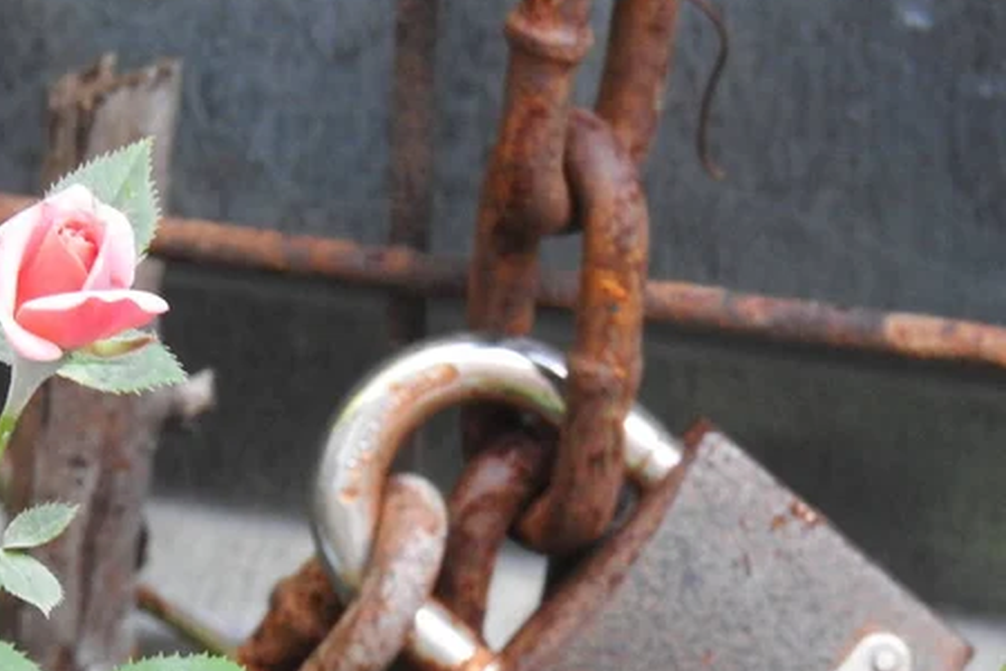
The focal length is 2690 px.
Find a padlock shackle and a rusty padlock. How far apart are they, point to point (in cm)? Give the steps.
Padlock shackle: at (401, 417), depth ≈ 43.1 cm
Rusty padlock: at (662, 649), depth ≈ 43.4 cm
Gap across the image ≈ 5.6 cm
Depth gap = 43.4 - 43.1 = 0.3 cm
Total distance = sqrt(gap across the image^2 + depth gap^2) = sqrt(5.6^2 + 0.3^2) = 5.6 cm
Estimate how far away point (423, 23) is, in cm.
47.7
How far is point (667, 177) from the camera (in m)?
0.569
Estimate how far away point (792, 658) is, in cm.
43.7
